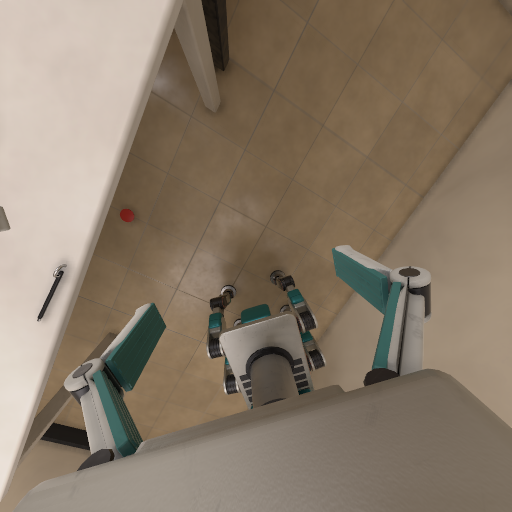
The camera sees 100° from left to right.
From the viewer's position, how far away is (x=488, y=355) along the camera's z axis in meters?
0.73

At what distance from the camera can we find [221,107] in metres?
1.04

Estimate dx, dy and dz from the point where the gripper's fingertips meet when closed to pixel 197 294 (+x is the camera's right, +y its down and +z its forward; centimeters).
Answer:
(-36.3, 21.8, 117.1)

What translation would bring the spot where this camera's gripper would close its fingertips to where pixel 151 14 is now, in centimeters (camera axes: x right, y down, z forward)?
(-16.6, -42.7, 18.2)

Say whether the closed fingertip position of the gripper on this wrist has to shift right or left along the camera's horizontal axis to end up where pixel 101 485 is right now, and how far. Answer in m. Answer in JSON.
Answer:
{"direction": "left", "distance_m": 0.023}

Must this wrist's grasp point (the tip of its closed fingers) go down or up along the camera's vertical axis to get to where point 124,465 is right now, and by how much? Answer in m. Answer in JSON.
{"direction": "down", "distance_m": 0.018}

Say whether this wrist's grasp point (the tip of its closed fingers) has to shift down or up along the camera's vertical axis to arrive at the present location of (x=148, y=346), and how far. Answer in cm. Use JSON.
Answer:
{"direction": "down", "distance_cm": 3.6}

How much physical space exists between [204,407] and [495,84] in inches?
106.57

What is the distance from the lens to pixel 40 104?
37.7 centimetres

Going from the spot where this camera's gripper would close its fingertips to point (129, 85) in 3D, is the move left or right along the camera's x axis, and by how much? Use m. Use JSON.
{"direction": "left", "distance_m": 0.219}

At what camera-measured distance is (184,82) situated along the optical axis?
3.261 ft

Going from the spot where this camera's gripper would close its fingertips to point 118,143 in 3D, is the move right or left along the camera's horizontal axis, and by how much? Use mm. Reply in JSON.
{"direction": "left", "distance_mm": 256}

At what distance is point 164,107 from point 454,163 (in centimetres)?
157.0

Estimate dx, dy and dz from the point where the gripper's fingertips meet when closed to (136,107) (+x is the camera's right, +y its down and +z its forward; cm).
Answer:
(-21.5, -30.2, 22.4)

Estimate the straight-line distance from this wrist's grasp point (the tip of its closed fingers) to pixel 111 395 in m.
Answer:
0.10

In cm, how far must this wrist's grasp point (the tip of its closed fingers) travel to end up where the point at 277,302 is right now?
128.0

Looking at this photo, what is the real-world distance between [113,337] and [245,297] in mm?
873

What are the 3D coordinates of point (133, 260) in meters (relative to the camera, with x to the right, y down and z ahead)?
(-0.715, 0.026, 1.238)

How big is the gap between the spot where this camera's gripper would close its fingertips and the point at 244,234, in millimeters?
1088

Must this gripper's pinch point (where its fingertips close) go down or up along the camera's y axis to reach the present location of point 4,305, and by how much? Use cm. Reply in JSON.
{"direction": "down", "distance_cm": 8.8}
